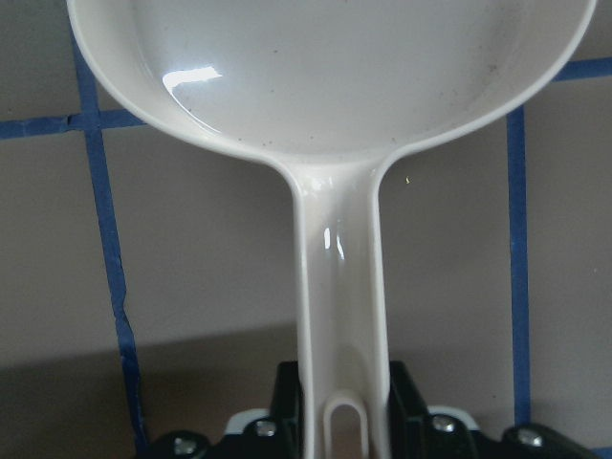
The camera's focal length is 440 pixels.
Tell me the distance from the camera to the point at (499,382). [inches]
The point at (499,382) sits about 10.9 inches away.
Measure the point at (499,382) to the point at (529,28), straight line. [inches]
It's about 8.0 inches.
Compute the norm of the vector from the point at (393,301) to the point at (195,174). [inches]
5.5 inches or so.
